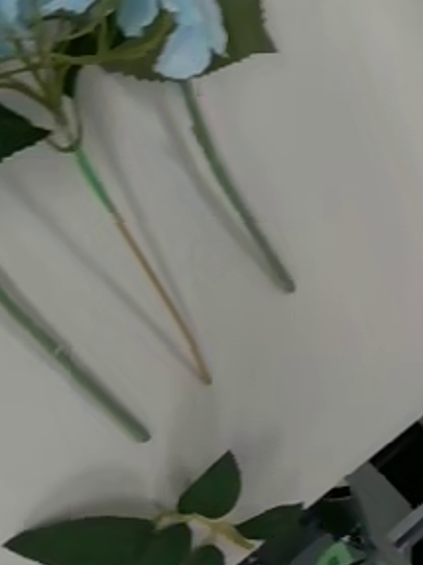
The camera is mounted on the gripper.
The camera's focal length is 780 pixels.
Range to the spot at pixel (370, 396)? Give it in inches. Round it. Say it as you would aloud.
nineteen inches
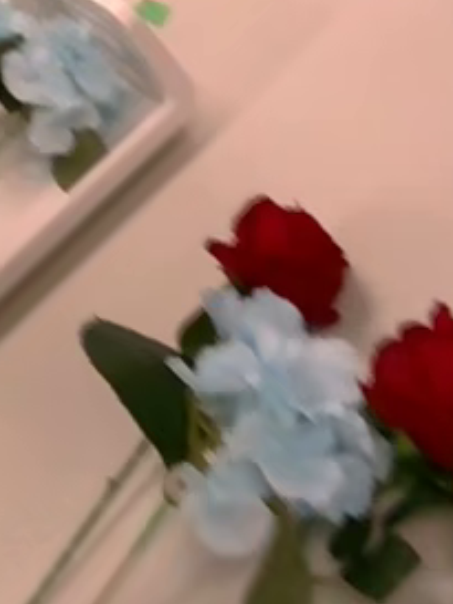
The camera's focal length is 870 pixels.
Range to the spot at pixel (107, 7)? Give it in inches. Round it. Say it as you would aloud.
twenty-six inches
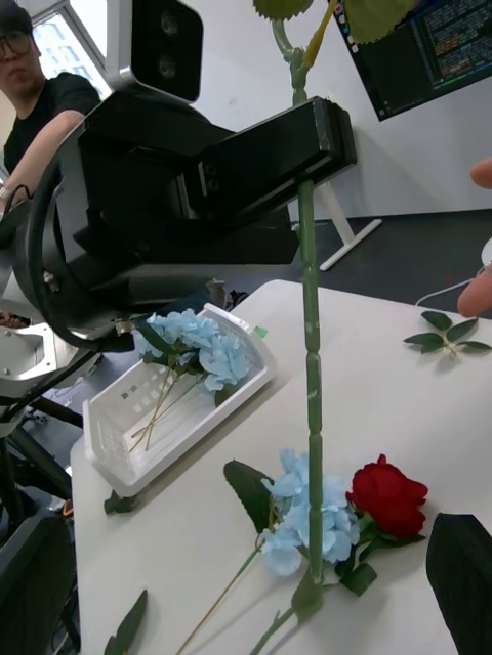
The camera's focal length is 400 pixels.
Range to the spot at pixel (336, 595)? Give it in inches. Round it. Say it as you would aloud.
sixteen inches
